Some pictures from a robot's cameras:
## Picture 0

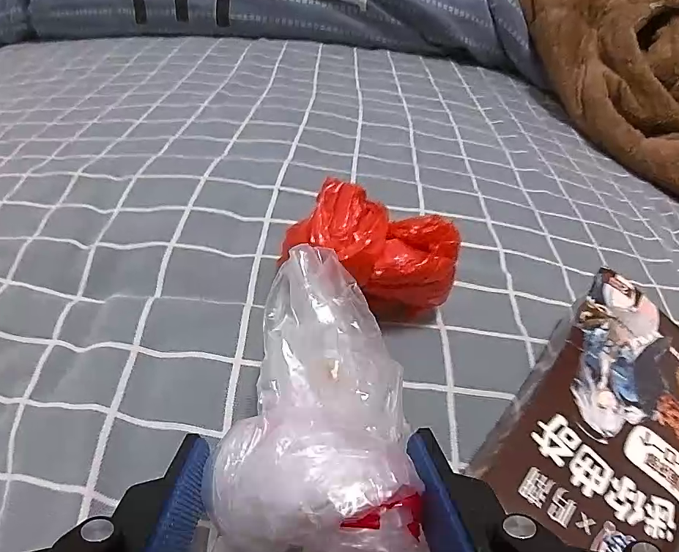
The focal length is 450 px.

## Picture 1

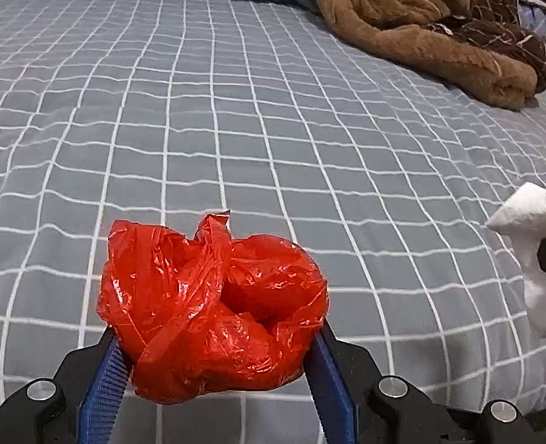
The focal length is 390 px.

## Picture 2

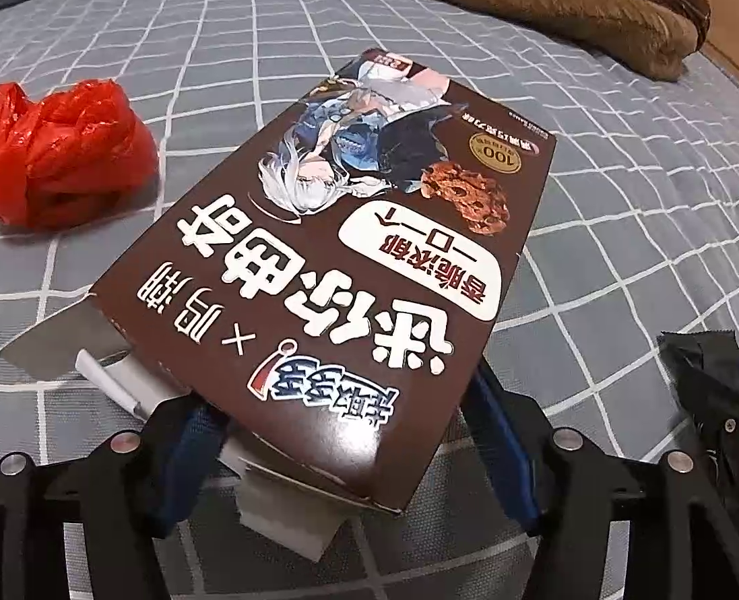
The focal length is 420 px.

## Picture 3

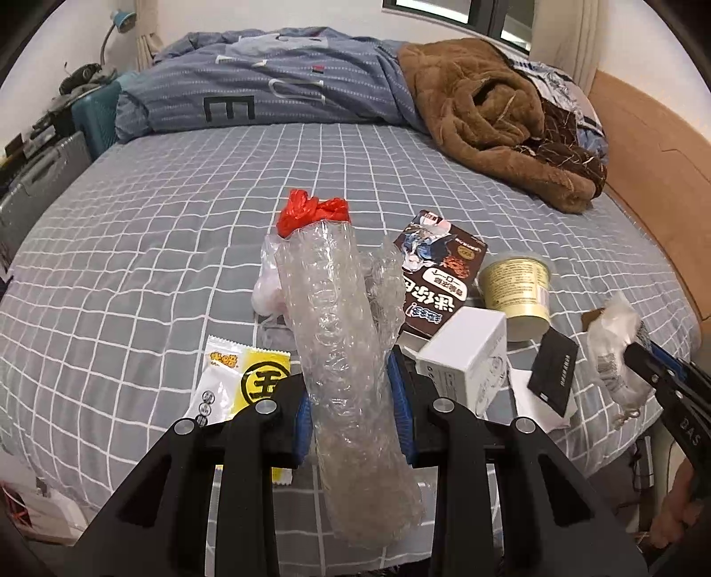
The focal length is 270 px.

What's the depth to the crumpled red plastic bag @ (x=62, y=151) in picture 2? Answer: 0.11 m
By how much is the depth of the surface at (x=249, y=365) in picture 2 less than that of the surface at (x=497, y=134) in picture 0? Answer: 0.38 m
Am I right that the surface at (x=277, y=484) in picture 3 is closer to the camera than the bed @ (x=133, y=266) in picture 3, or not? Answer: yes
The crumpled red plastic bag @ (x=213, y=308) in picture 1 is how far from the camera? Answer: 0.09 m
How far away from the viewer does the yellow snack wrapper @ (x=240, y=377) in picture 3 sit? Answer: 0.19 m
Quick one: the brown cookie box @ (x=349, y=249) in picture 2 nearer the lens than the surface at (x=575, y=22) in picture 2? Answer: yes
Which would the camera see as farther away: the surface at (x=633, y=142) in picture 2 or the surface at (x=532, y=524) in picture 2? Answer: the surface at (x=633, y=142) in picture 2
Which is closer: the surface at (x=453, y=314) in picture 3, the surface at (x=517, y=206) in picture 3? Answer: the surface at (x=453, y=314) in picture 3
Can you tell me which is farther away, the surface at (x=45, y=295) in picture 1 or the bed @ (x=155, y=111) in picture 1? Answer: the bed @ (x=155, y=111) in picture 1
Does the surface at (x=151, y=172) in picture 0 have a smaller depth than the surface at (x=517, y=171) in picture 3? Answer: yes
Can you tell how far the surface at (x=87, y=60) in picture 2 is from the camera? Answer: 0.23 m
